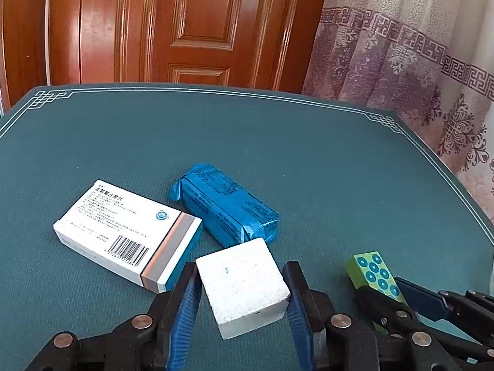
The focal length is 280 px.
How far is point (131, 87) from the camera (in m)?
0.415
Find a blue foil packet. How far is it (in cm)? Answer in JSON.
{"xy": [227, 210], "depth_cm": 21.1}
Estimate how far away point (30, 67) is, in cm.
54.7
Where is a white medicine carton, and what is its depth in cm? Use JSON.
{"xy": [129, 232], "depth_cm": 18.2}
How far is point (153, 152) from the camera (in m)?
0.291
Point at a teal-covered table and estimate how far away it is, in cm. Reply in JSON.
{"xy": [19, 285], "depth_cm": 14.6}
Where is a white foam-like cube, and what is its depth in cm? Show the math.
Pixel: (242, 288)
Opposite edges: (208, 300), (281, 274)
Span in pixels = √((281 - 208)² + (300 - 274)²) = 77 px
Physical span ≈ 3.0 cm
Depth = focal length · physical span / span in pixels = 280 · 3.0 / 77 = 10.9 cm
